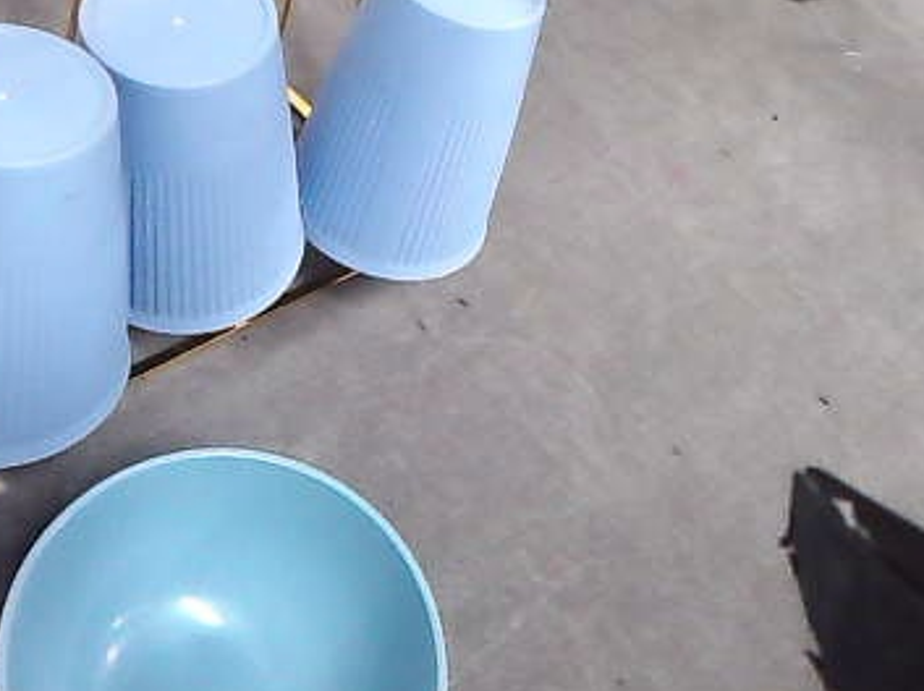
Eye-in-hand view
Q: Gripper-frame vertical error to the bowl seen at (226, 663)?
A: 18.1 centimetres down
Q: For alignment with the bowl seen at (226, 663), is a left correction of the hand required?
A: yes
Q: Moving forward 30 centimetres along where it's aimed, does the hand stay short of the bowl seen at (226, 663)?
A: no
